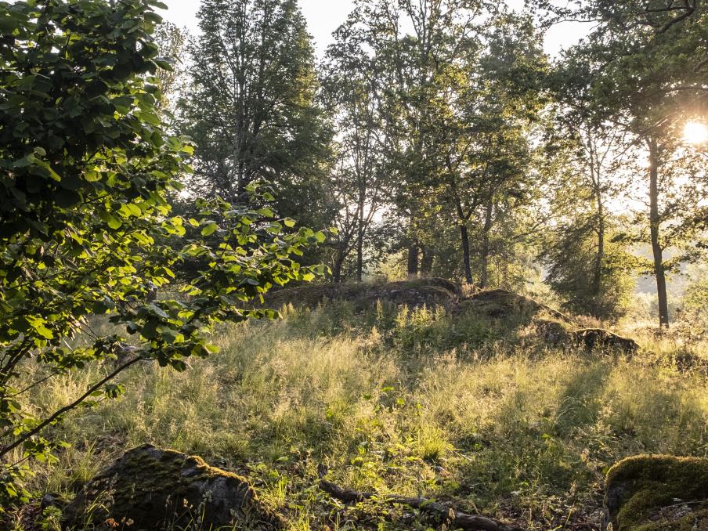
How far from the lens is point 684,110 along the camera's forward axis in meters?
11.3

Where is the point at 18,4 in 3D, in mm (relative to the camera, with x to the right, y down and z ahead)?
(-1802, -1418, 3296)

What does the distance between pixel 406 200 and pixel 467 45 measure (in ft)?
20.9

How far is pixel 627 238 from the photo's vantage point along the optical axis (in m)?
23.5

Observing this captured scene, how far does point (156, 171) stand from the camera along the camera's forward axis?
372 cm

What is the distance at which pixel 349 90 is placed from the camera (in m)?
28.3

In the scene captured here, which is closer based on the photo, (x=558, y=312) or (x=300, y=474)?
(x=300, y=474)

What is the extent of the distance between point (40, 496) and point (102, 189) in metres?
3.75

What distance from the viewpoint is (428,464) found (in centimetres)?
666

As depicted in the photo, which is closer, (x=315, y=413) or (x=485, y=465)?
(x=485, y=465)

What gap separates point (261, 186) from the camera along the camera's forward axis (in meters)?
5.41

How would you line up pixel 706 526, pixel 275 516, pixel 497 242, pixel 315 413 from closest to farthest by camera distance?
pixel 706 526
pixel 275 516
pixel 315 413
pixel 497 242

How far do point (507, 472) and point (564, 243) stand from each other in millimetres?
23683

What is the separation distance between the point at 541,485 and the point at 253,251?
12.9 feet

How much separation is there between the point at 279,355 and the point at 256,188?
6791 mm

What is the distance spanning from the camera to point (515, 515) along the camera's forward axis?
5.68 m

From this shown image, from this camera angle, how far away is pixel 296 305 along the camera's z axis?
60.6ft

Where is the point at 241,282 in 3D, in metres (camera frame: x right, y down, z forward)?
(-0.71, 0.09, 4.03)

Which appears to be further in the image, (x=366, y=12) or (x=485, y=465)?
(x=366, y=12)

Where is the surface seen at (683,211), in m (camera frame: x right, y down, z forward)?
(9.19, -1.53, 16.33)

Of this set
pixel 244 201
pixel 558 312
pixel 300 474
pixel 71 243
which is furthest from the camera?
pixel 244 201

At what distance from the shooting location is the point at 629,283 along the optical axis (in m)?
32.1

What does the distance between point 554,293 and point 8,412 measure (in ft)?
98.1
